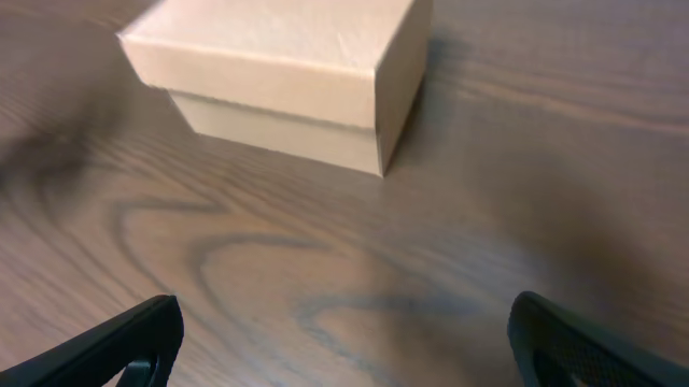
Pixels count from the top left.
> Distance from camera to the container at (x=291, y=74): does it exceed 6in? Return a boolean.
True
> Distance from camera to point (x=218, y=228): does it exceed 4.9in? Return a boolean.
True
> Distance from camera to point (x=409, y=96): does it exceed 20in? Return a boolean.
False
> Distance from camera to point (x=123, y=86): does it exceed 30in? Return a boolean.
False
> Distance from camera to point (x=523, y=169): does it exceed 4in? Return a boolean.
True
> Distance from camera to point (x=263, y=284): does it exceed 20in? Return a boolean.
False
